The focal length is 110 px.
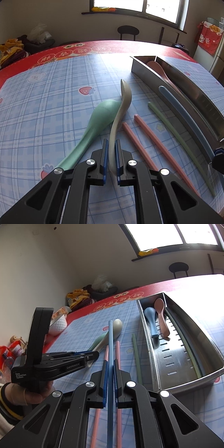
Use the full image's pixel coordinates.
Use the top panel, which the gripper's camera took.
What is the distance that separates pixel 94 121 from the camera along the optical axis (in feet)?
0.451

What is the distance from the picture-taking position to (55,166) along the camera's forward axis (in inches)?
4.25

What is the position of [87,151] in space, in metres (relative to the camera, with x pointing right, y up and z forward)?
(-0.031, -0.050, 0.126)

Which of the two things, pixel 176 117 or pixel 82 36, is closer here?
pixel 176 117

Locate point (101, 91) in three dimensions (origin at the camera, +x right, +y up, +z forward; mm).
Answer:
(-20, 39, 197)

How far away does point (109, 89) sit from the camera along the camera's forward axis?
0.662 feet

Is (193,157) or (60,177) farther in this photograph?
(193,157)

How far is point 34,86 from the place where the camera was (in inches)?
7.98

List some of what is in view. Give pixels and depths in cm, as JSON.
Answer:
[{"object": "pink spoon", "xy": [160, 70], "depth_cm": 22.9}, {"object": "table", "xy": [34, 103], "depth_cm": 17.0}, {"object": "beige spoon", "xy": [122, 110], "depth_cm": 14.2}, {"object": "steel tray", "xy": [198, 103], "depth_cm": 18.3}, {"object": "green chopstick", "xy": [179, 138], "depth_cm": 13.7}, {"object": "blue chopstick", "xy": [186, 117], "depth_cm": 9.0}]

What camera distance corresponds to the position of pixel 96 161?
0.270 feet

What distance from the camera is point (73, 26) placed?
79.9 cm

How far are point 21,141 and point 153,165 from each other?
19.8cm

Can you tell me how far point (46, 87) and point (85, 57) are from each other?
0.164 m

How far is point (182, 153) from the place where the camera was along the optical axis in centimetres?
12.7

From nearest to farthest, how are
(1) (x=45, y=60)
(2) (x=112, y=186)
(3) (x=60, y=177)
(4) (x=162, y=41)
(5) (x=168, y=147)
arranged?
(3) (x=60, y=177) < (2) (x=112, y=186) < (5) (x=168, y=147) < (1) (x=45, y=60) < (4) (x=162, y=41)

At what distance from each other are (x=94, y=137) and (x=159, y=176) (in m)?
0.093

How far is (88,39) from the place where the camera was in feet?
3.166

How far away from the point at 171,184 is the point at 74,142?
122mm
